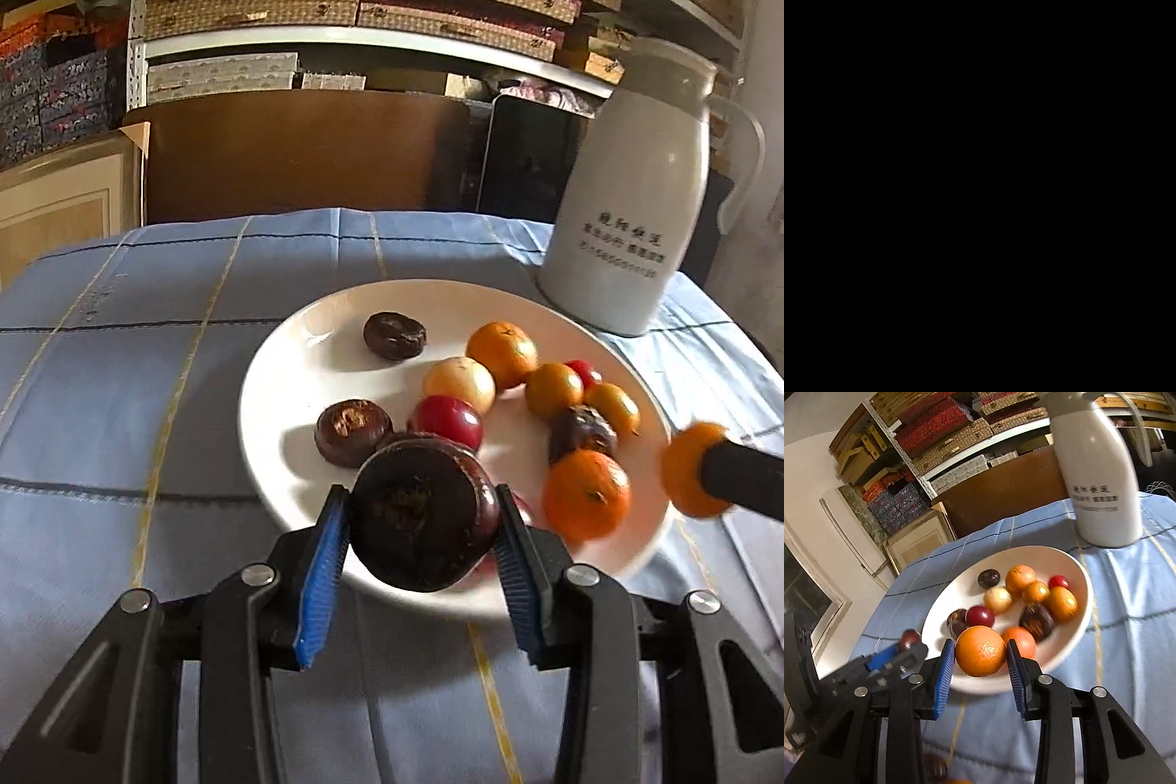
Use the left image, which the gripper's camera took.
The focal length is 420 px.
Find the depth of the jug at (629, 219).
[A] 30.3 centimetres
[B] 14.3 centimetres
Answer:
A
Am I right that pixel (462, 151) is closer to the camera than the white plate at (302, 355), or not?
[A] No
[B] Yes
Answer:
A
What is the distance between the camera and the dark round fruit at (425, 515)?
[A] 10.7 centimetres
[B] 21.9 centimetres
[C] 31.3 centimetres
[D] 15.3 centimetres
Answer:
A
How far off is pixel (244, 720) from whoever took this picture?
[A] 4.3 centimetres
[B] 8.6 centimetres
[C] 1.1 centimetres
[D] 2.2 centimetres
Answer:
A
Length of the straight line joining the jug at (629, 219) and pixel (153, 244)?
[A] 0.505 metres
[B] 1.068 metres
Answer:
A
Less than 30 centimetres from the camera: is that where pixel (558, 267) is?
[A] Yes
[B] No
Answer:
B
